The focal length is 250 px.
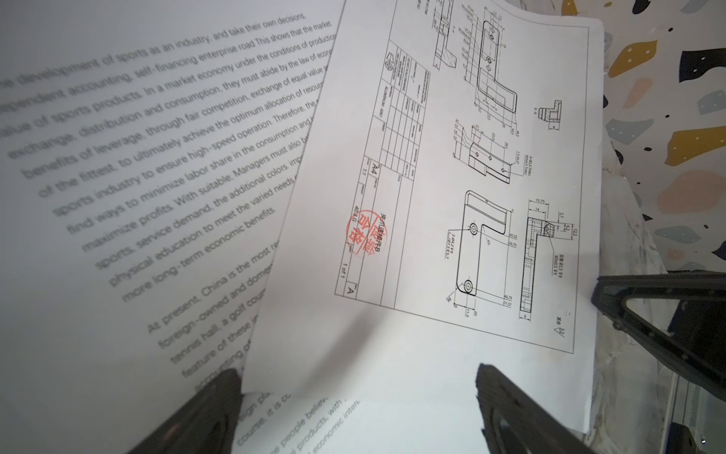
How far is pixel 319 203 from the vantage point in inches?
4.64

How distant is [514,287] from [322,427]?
14.4cm

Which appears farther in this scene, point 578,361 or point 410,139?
point 578,361

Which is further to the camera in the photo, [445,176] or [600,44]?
[600,44]

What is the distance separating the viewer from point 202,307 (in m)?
0.09

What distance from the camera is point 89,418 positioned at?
76 millimetres

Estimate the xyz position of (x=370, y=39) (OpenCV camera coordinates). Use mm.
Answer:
(8, -104, 142)

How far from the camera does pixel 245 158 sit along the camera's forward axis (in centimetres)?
10.5

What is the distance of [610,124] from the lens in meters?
0.34

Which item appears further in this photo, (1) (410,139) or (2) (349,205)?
(1) (410,139)

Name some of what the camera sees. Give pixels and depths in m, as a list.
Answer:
- drawing sheet (432, 345): 0.138 m
- text sheet (137, 165): 0.088 m

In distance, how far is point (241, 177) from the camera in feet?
0.34

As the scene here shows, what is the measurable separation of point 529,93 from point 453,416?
0.23 metres

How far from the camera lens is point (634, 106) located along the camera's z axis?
1.035ft

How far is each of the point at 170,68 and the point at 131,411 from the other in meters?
0.11

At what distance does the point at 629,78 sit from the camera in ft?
1.00

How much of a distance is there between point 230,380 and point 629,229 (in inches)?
16.17

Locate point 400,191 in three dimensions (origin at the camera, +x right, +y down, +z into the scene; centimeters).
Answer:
(2.4, -2.4, 14.0)
